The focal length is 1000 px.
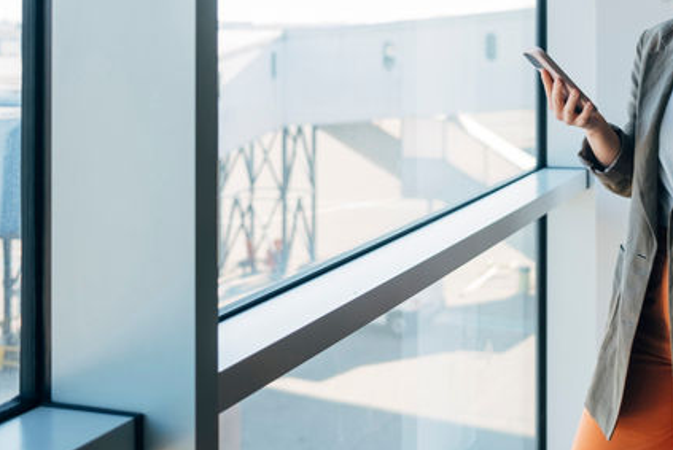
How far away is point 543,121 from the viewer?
3227 mm

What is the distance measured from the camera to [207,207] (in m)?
1.19

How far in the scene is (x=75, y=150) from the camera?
125 centimetres

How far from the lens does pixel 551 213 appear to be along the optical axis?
3.19 metres

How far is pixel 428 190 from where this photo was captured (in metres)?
2.43

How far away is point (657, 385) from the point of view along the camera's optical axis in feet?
5.87

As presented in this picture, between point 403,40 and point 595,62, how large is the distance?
0.99 meters

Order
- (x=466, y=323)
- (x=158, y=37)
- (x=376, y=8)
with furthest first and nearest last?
(x=466, y=323) > (x=376, y=8) > (x=158, y=37)

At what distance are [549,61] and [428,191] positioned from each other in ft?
2.40

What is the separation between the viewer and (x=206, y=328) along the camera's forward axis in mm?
1208

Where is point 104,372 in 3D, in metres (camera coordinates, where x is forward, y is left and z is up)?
(1.26, 0.28, -0.18)

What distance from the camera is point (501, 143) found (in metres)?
2.93

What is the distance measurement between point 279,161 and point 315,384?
0.43 m

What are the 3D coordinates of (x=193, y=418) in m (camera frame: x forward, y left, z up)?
(1.20, 0.17, -0.23)

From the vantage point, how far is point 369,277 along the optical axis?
6.02 feet

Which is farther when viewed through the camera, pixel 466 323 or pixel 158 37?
pixel 466 323

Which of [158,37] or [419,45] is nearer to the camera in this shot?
[158,37]

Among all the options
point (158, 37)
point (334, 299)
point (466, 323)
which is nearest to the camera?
point (158, 37)

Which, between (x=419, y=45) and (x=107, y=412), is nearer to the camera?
(x=107, y=412)

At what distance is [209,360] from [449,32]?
1512mm

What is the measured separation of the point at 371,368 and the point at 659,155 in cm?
75

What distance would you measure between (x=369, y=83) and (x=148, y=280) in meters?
1.00

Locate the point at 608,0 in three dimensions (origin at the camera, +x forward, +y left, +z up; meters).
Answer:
(2.92, -0.82, 0.68)
